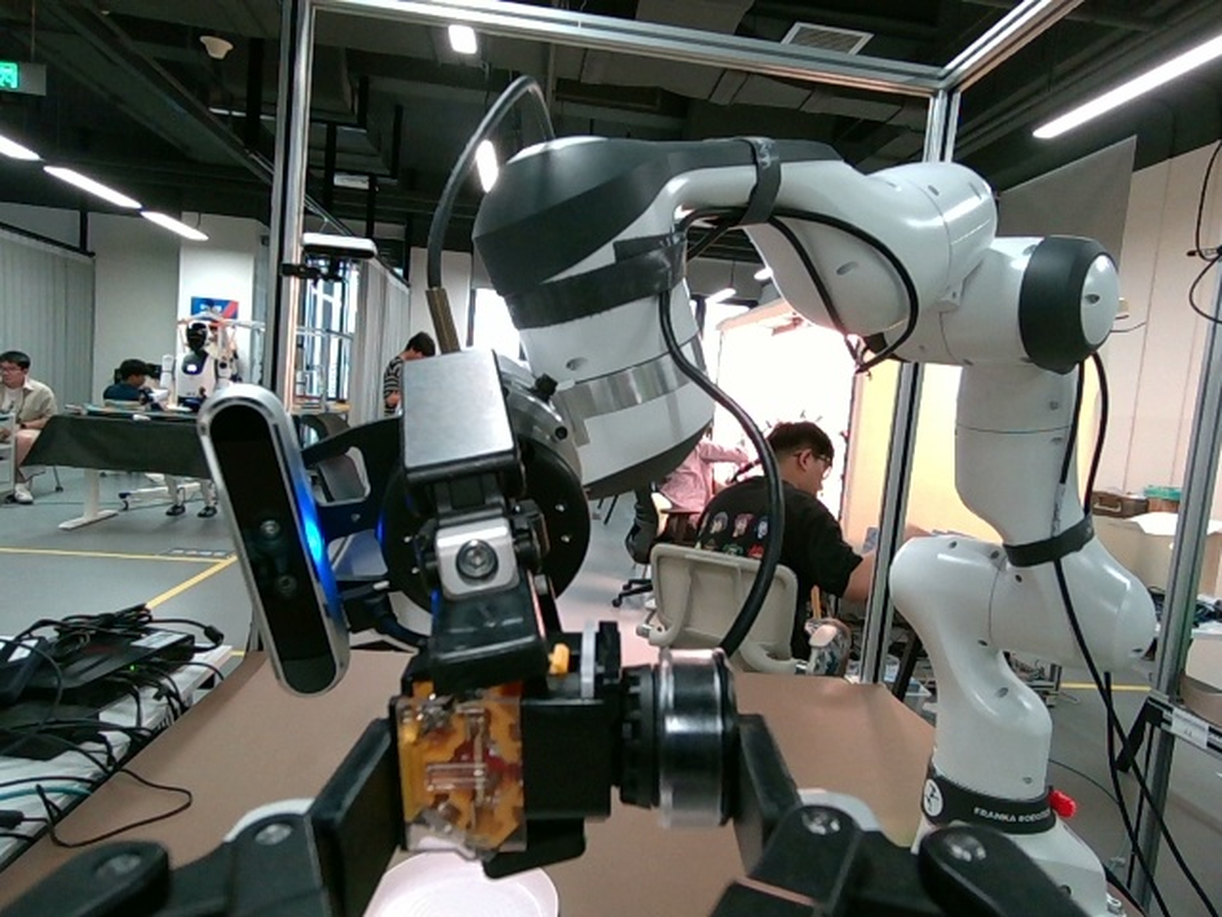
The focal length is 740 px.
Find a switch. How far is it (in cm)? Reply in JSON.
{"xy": [461, 768], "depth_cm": 14.0}
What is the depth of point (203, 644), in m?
1.389
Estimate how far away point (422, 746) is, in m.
0.139
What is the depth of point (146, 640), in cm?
126.5
